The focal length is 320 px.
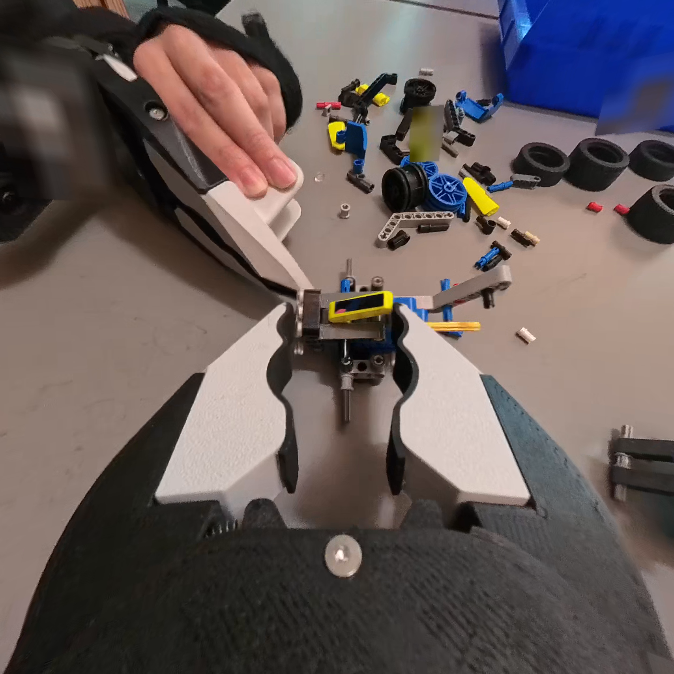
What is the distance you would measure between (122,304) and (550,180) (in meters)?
0.338

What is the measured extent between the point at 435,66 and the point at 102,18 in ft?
1.073

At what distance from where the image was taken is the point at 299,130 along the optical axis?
0.286 metres

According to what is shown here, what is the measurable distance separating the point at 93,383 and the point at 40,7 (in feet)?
0.801

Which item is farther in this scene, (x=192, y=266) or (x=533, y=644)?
(x=192, y=266)

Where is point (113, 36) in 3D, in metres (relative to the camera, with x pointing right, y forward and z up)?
(-0.137, 0.195, 0.184)

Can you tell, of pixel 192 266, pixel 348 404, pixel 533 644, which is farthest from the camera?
pixel 192 266

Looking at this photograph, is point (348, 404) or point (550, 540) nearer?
point (550, 540)

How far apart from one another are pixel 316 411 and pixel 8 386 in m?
0.155

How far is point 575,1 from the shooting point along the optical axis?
25.8cm

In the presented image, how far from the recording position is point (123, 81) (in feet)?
0.449

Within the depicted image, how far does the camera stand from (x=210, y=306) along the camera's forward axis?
0.637ft

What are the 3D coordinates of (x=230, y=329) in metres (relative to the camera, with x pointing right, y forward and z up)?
(-0.063, 0.187, 0.005)

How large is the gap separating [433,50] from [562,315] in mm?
384

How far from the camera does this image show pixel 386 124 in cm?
30.1

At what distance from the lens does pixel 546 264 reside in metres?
0.229

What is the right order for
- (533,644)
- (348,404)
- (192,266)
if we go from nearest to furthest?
(533,644) → (348,404) → (192,266)

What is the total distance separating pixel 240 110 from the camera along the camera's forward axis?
0.154 m

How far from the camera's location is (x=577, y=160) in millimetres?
266

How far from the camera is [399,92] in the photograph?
0.332 metres

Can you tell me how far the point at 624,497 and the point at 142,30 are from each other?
1.084 ft

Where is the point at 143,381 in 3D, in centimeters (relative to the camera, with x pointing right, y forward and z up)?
(-10.2, 16.9, -2.3)

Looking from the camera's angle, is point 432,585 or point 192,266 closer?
point 432,585
